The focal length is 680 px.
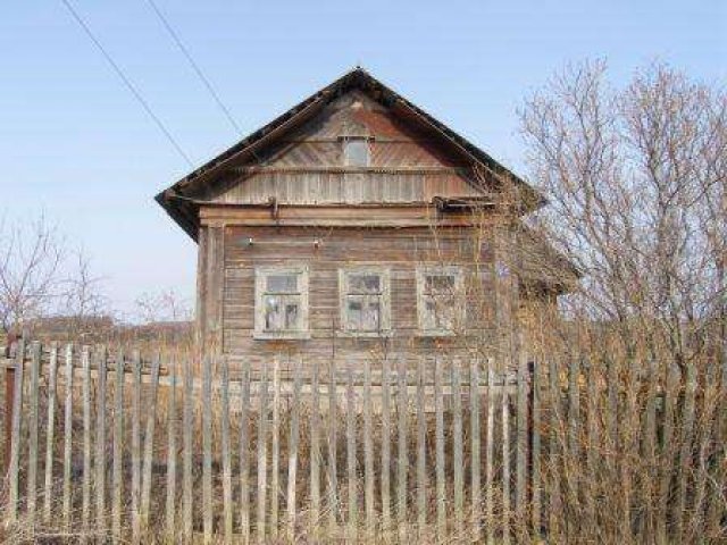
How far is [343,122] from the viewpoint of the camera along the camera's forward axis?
44.9 ft

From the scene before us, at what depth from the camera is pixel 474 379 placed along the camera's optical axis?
5312mm

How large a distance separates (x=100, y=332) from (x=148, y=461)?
467 inches

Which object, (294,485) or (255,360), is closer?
(294,485)

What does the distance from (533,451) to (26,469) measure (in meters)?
4.74

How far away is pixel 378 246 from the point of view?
43.5 feet

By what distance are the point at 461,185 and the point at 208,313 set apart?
550cm

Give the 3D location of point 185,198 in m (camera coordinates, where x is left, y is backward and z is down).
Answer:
(3.37, -12.82, -1.41)

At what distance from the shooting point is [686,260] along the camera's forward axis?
20.2 ft

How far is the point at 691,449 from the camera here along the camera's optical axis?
4.84 meters

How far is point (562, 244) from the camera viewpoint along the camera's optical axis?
7191 mm

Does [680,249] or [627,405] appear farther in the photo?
[680,249]

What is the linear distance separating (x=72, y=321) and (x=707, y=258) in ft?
44.7

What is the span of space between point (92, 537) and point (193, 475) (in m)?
2.08

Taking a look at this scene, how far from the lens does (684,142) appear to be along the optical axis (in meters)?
6.86

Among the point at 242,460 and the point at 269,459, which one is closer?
the point at 242,460

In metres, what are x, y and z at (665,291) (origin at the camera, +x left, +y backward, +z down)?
(-2.76, -6.18, 0.17)

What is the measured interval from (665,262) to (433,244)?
23.2 feet

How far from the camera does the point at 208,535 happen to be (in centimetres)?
519

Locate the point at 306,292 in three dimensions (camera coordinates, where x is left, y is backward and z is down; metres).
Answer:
(1.10, -13.01, 0.38)

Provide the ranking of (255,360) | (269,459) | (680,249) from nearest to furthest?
(680,249) < (269,459) < (255,360)

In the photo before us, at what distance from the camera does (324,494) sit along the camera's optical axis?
235 inches

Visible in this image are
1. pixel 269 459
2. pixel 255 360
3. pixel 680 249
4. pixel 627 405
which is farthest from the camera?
pixel 255 360
